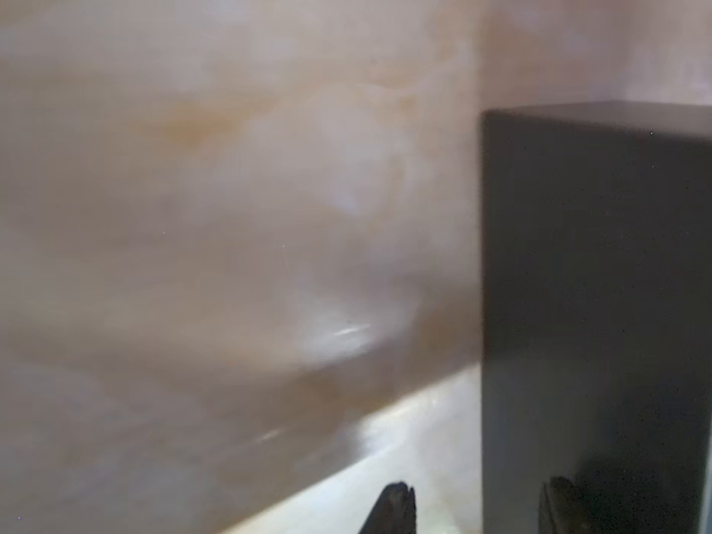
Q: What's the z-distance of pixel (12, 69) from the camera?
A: approx. 7.5 centimetres
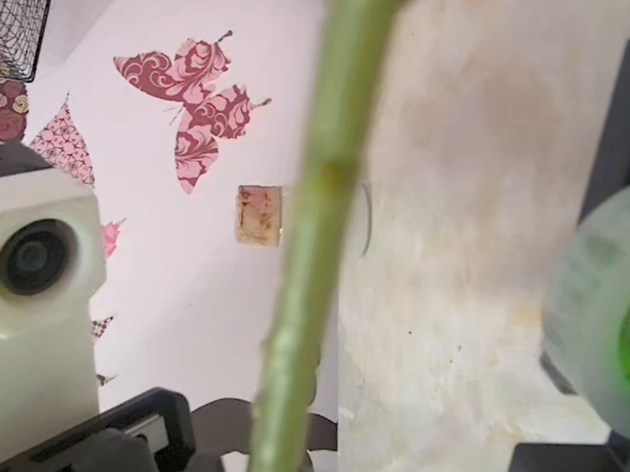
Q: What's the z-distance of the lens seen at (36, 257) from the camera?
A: approx. 14.3 centimetres
